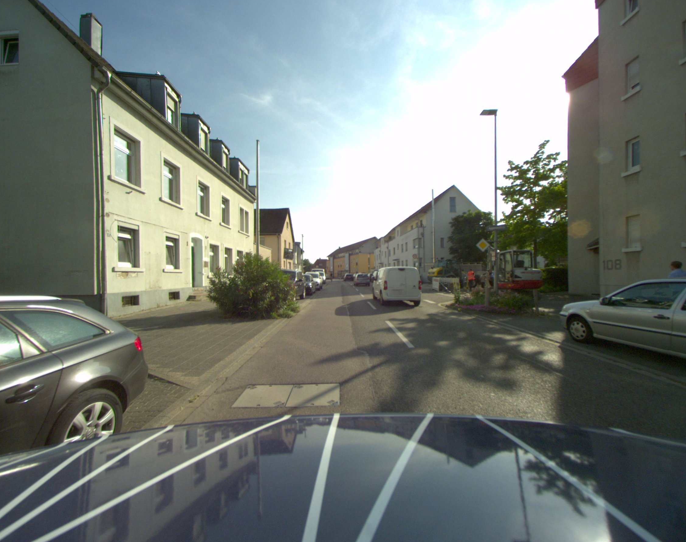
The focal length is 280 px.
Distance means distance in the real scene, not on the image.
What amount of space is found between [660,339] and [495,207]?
27.7 ft

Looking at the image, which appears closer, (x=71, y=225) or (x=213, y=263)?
(x=71, y=225)

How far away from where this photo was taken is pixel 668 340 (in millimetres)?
4263

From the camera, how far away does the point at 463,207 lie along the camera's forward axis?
39.1 m

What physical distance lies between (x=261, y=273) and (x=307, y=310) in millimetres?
3411

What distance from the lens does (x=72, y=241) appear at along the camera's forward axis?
8231mm

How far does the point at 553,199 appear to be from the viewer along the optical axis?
17812 mm

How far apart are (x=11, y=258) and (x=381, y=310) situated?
13042mm

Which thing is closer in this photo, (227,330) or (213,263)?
(227,330)

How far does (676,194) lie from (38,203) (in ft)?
64.1

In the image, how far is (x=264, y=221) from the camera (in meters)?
35.0

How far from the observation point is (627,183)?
1027 centimetres

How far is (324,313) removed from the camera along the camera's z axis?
11.3m

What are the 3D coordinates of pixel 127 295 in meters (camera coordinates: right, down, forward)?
(-7.64, 0.89, 9.59)

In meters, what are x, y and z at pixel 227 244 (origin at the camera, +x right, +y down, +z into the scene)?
(-7.60, -1.71, 18.02)

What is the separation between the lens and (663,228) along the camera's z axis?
9094 millimetres

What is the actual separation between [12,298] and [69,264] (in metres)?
2.05

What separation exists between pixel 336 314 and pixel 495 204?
8.08m

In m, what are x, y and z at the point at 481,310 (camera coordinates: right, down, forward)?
(5.40, 1.57, 10.94)

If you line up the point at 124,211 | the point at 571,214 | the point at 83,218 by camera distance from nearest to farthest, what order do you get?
the point at 83,218 → the point at 124,211 → the point at 571,214

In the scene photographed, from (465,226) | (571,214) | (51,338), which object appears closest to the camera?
(51,338)

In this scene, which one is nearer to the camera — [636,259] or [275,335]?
[275,335]

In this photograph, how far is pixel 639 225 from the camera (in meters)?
9.80
